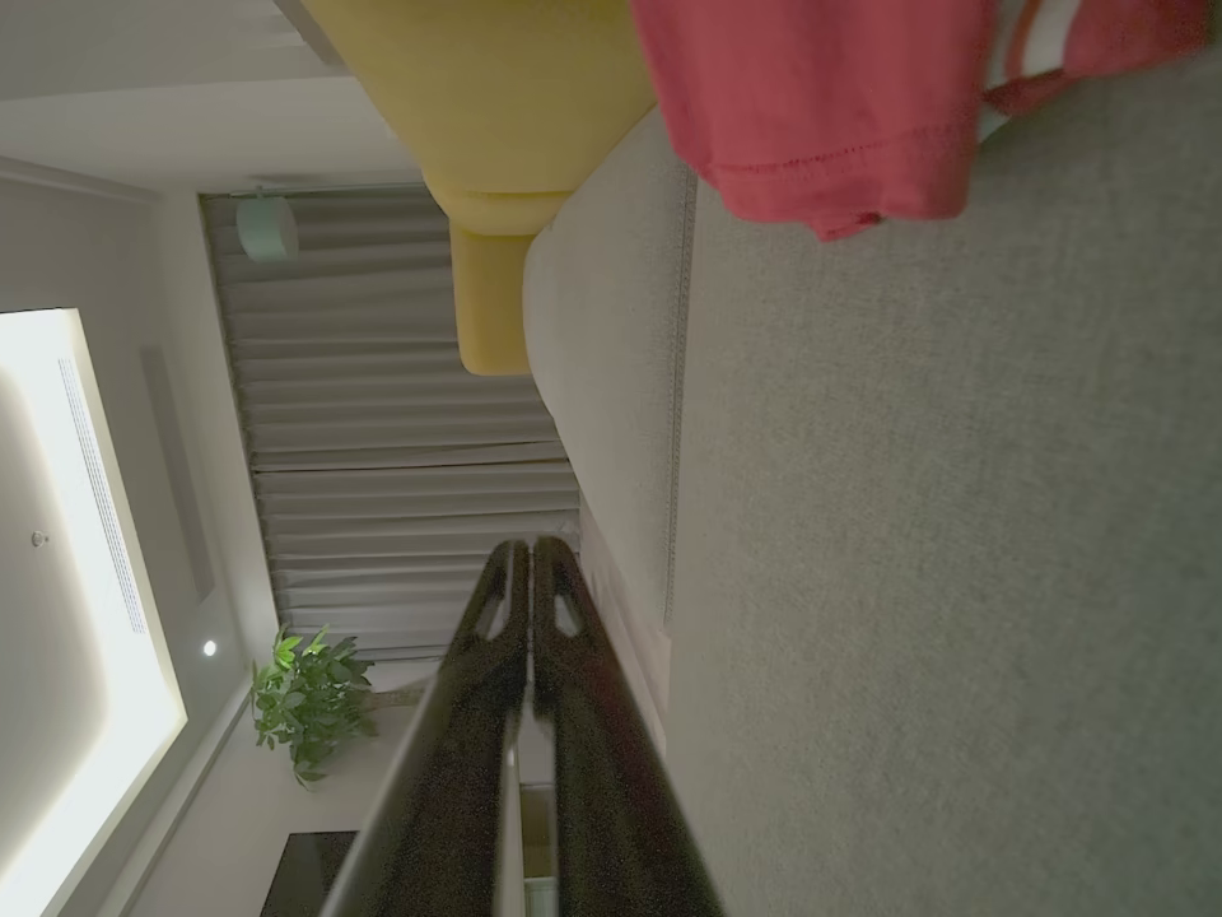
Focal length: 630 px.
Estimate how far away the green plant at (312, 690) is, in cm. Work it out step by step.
Actual span: about 71.7 cm
Opposite edges: (309, 643), (319, 779)
Span in the image = sqrt((319 - 309)^2 + (779 - 643)^2) = 136 px
Depth = focal length * actual span / span in the image = 630 * 71.7 / 136 = 332.1 cm
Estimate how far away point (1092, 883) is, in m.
0.121
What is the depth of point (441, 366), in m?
3.632
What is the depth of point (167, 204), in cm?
321.5
